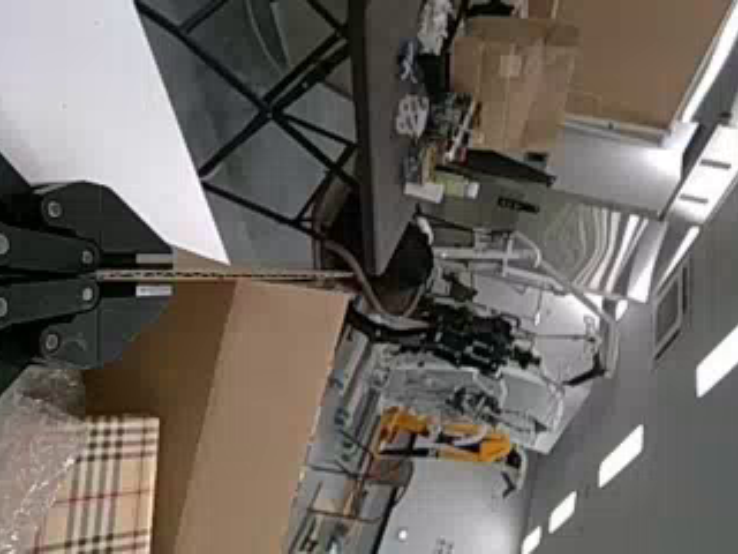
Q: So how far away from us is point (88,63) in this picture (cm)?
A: 33.3
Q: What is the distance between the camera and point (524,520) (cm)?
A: 811.4
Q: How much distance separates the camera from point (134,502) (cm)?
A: 33.7
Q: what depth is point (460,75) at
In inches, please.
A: 54.5
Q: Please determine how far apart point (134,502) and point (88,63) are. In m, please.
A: 0.298
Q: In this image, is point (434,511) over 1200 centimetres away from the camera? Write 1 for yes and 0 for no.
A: 0
